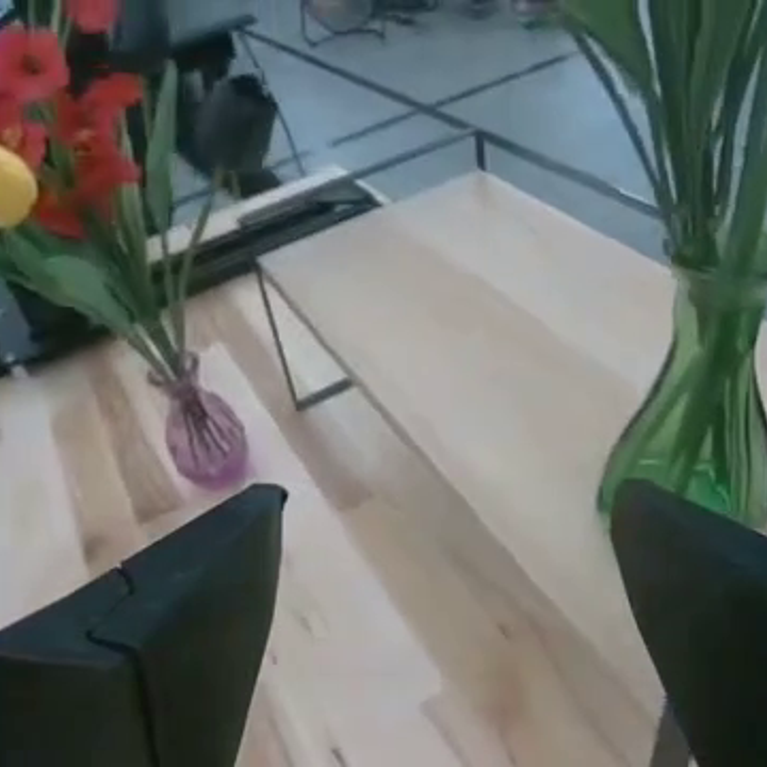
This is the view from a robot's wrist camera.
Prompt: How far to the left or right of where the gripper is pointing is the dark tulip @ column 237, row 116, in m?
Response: left by 0.077 m

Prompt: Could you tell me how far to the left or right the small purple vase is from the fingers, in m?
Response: left by 0.144 m

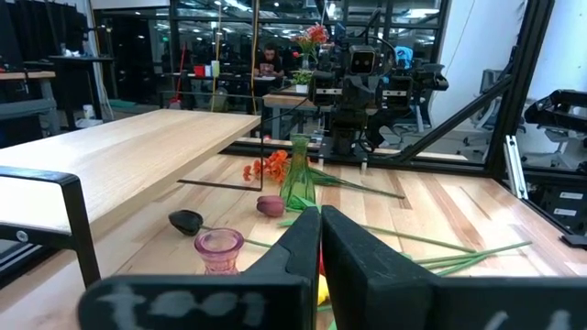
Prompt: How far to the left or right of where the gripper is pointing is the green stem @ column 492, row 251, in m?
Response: right by 0.274 m

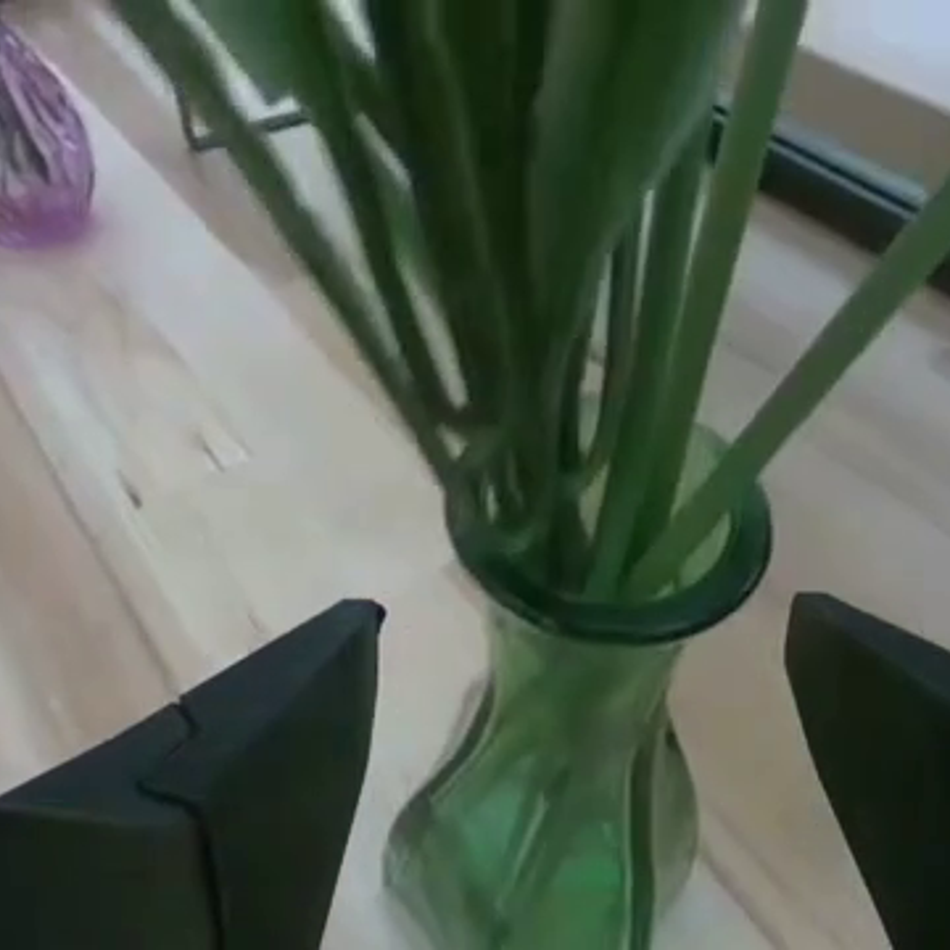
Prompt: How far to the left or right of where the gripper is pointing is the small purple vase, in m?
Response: left by 0.199 m

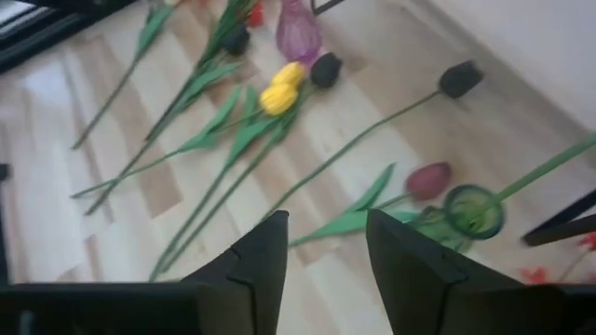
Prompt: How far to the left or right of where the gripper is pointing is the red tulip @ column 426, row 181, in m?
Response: right by 0.126 m

